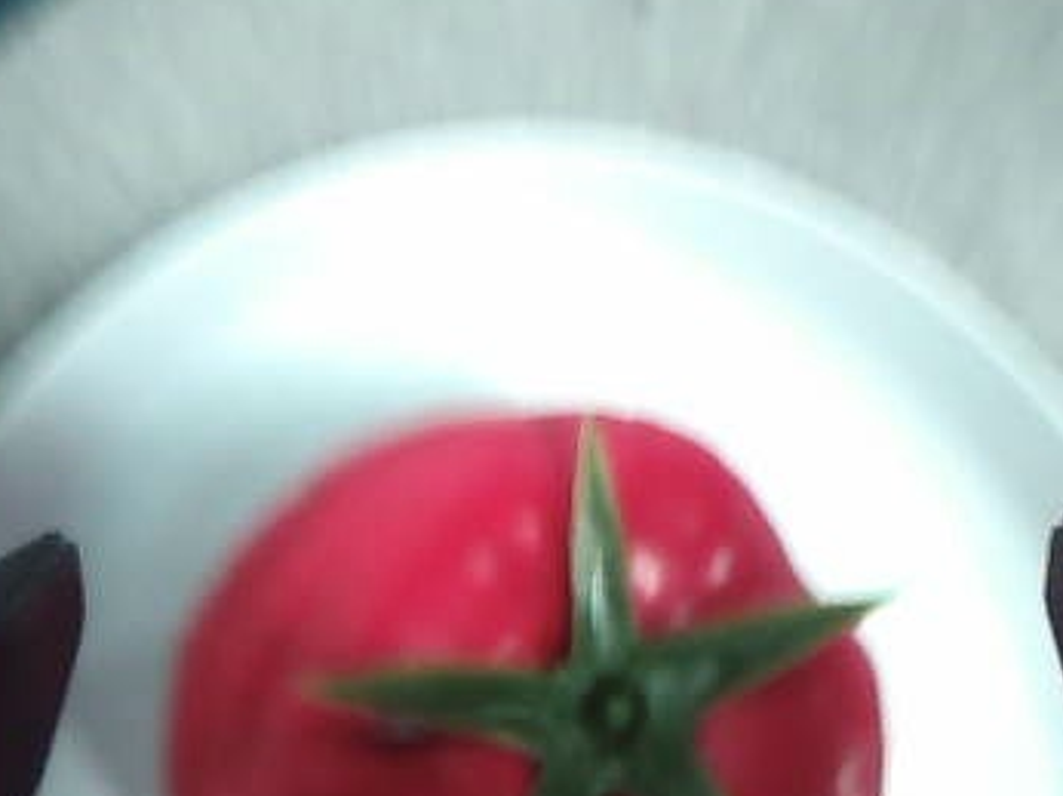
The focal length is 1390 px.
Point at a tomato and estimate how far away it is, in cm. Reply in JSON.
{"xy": [508, 705], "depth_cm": 13.4}
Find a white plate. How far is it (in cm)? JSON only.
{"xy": [480, 265], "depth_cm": 22.6}
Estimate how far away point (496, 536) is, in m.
0.14
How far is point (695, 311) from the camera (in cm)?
23.0
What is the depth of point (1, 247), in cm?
22.1
